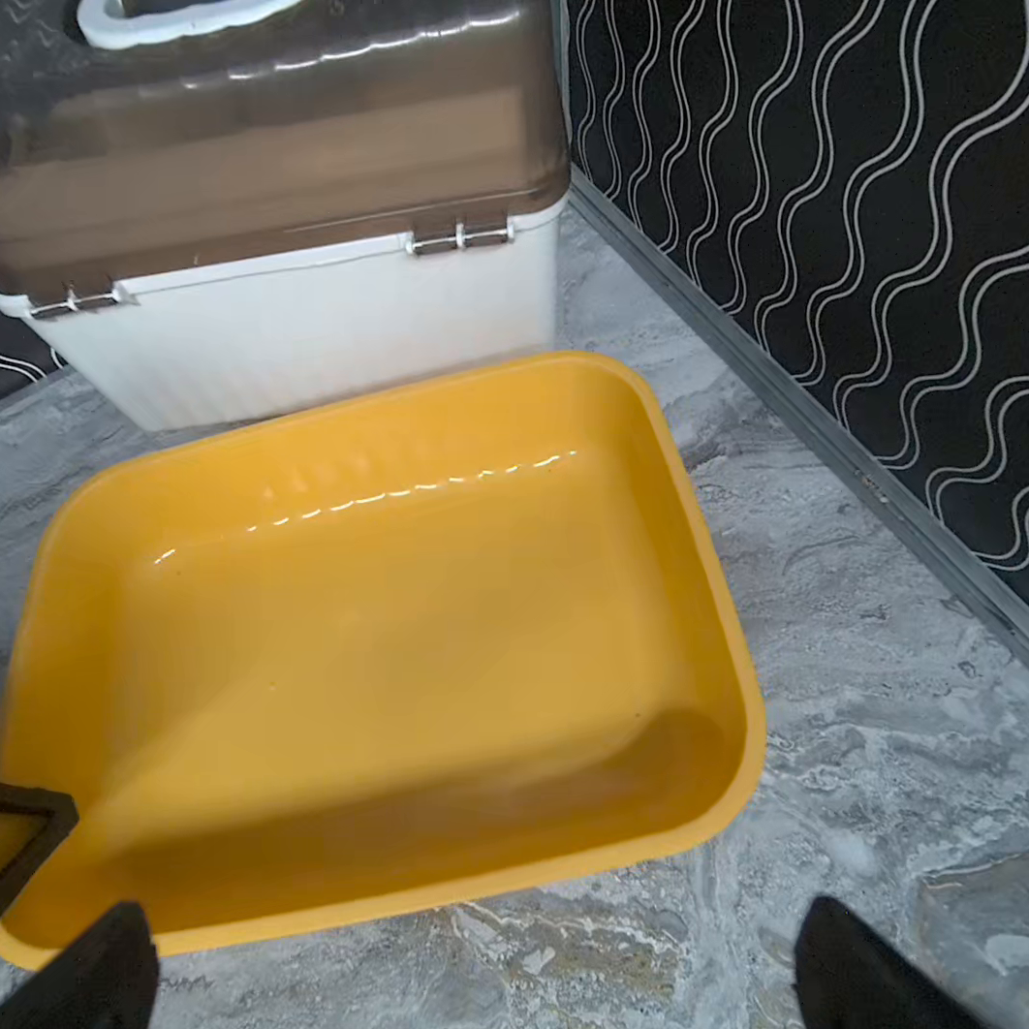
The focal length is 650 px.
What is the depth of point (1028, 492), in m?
0.346
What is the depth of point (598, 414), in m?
0.401
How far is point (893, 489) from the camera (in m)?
0.428
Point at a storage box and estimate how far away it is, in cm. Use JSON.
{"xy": [384, 645], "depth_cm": 39.6}
